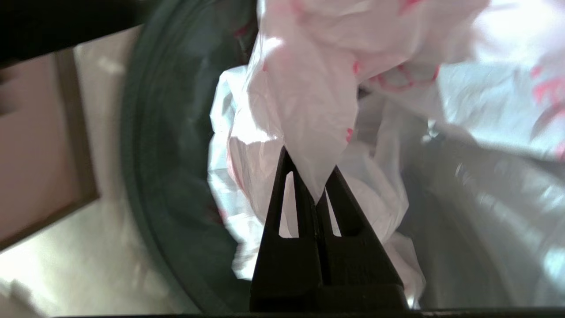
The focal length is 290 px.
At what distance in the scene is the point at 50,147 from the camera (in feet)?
1.579

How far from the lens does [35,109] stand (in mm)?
447

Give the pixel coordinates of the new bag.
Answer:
[304, 110]

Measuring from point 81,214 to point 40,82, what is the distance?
1.073 ft

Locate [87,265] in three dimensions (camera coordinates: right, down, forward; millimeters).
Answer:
(-497, 266, 718)

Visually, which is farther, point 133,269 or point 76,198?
point 133,269

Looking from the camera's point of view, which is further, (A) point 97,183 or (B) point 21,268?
(B) point 21,268

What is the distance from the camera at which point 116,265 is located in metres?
0.674

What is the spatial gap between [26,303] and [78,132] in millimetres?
800

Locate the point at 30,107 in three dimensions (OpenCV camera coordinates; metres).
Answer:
(-0.392, -0.082, 0.440)

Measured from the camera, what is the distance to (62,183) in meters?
0.519

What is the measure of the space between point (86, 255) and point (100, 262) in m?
0.046

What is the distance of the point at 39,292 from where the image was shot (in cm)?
86.5

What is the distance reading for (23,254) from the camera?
2.665ft

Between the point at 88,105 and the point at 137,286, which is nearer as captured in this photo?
the point at 88,105

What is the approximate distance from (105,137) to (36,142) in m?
0.099

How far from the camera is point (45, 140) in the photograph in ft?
1.550

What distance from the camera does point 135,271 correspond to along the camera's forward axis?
657 mm
